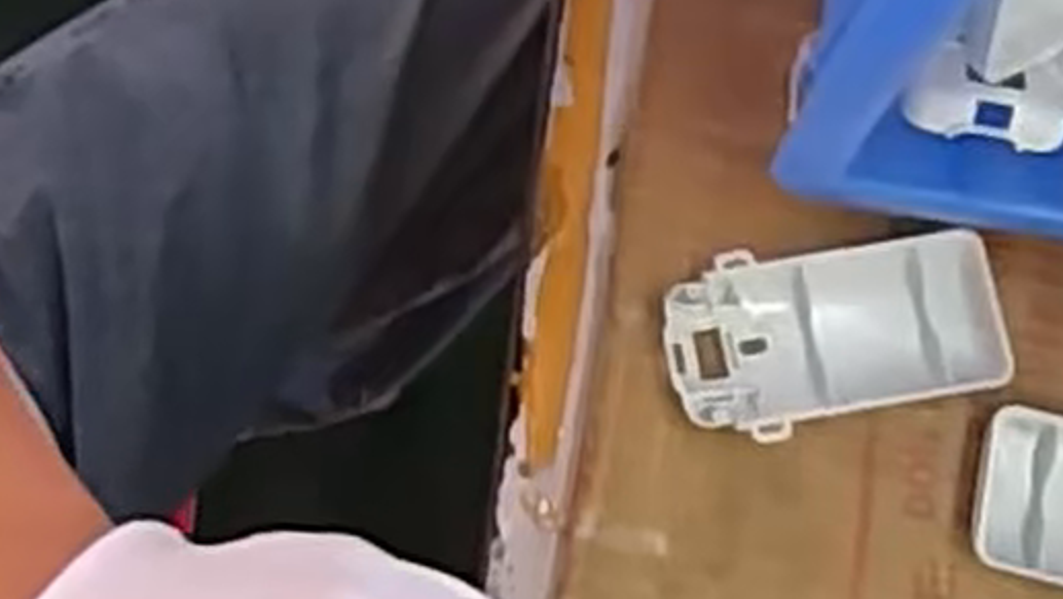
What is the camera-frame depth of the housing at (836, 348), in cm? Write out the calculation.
Edge pixels: (665, 369), (996, 288)
Actual span parallel to the image plane ≈ 10.0 cm
Span in pixels = √((996 - 665)² + (369 - 288)²) = 341 px
Focal length ≈ 1600 px
Distance = focal length × actual span / span in pixels = 1600 × 10.0 / 341 = 46.9 cm
